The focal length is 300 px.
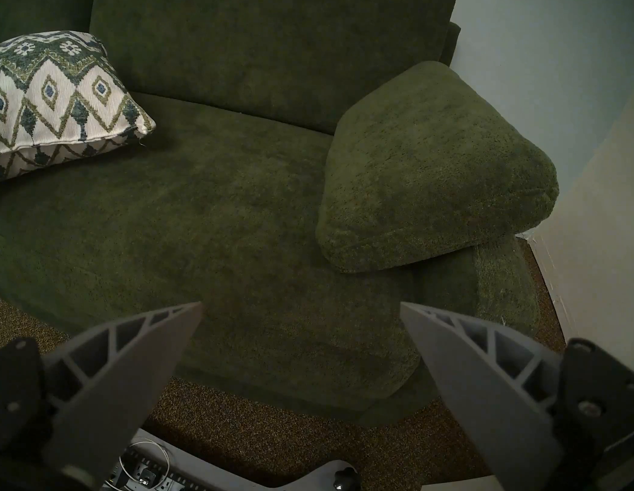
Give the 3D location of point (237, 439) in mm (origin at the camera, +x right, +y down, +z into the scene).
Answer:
(-198, 496, 707)

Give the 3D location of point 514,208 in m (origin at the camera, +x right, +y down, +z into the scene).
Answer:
(0.208, -0.038, 0.296)

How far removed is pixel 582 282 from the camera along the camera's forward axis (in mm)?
1091

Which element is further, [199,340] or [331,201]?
[199,340]

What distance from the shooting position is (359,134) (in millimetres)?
476

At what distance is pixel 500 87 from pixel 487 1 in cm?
31.6

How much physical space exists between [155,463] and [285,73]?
3.061ft

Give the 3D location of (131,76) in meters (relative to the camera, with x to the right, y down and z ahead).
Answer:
(-0.523, -0.476, 0.717)

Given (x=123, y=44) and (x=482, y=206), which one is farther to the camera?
(x=123, y=44)

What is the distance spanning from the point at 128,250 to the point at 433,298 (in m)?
0.447

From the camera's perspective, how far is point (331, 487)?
1.978ft

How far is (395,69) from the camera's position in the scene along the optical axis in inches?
25.73

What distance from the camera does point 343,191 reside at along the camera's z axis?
0.383 m

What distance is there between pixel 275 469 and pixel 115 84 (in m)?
0.903

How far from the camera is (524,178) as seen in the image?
282mm

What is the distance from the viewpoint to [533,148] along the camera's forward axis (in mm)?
291

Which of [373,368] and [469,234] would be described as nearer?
[469,234]

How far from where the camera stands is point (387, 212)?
0.339 metres

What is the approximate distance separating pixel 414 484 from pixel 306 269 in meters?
0.717

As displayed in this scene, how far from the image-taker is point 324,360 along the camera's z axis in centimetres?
41.1

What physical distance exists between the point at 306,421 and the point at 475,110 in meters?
0.802

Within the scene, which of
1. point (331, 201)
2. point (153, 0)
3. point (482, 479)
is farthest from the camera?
point (153, 0)

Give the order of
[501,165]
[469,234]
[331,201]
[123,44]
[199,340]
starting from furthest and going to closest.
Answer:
[123,44]
[199,340]
[331,201]
[469,234]
[501,165]
